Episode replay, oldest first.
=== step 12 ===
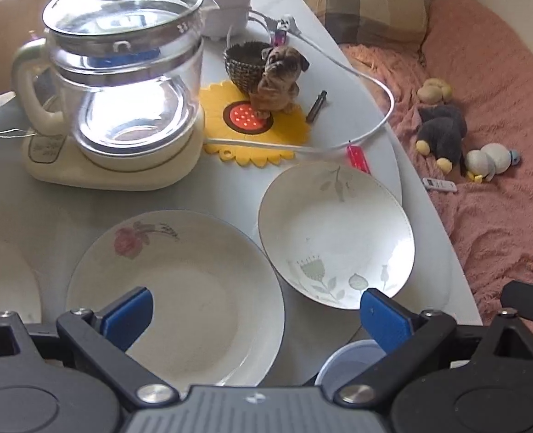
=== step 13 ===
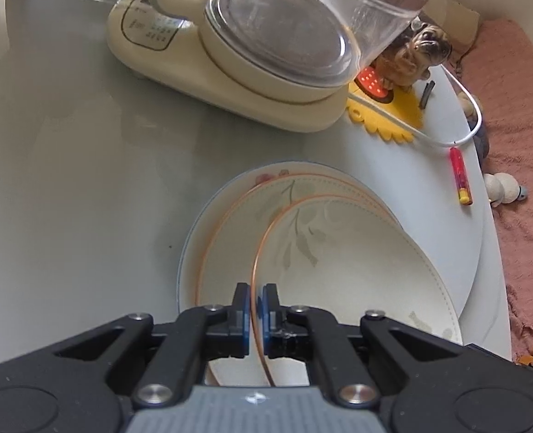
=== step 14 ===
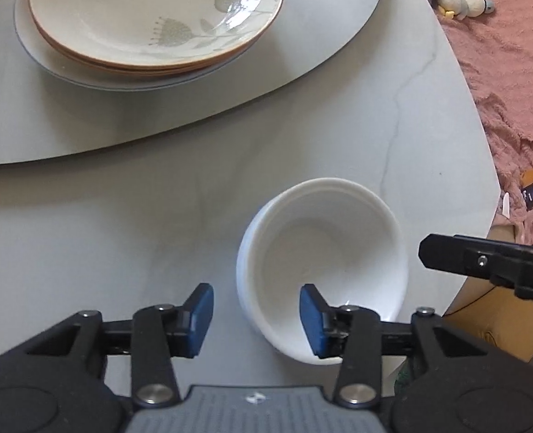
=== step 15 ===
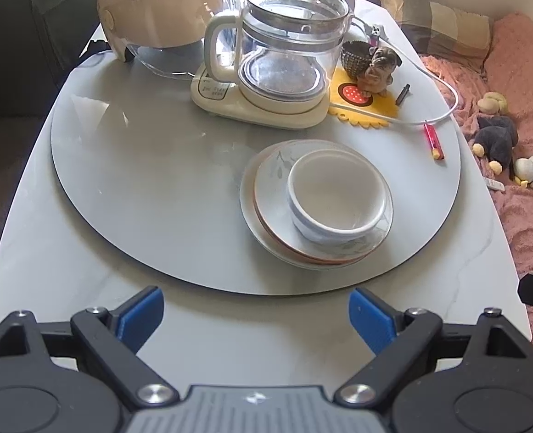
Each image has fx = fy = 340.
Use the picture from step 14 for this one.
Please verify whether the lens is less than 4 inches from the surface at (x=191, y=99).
No.

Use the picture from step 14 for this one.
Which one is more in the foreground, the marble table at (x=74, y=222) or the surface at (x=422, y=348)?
The surface at (x=422, y=348).

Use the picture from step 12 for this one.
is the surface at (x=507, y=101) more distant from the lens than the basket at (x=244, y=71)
Yes.

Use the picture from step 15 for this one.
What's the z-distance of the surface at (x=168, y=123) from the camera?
21.2 inches.

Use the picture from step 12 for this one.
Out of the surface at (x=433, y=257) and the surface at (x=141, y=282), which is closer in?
The surface at (x=141, y=282).

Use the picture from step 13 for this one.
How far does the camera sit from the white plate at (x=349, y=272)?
8.7 inches.

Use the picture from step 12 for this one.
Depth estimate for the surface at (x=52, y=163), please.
13.5 inches.

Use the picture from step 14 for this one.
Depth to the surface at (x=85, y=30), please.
6.5 inches.

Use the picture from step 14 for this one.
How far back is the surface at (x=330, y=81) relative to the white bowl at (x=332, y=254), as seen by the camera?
3.0 inches.

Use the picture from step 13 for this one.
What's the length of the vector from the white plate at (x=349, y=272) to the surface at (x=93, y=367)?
7.1 inches.

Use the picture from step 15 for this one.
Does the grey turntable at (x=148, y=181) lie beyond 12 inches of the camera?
Yes.

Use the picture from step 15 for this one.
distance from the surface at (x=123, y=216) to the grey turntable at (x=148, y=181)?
2.5 inches.

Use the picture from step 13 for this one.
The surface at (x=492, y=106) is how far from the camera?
51.6 inches.

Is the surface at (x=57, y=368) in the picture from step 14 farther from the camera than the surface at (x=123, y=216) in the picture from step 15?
No.

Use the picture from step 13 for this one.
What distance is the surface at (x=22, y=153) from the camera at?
8.1 inches.

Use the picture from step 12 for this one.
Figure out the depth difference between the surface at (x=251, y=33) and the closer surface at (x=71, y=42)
14.8 inches.

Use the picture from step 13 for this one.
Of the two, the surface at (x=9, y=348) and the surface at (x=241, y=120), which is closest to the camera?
The surface at (x=9, y=348).

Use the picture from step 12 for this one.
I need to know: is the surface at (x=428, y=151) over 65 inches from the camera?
No.

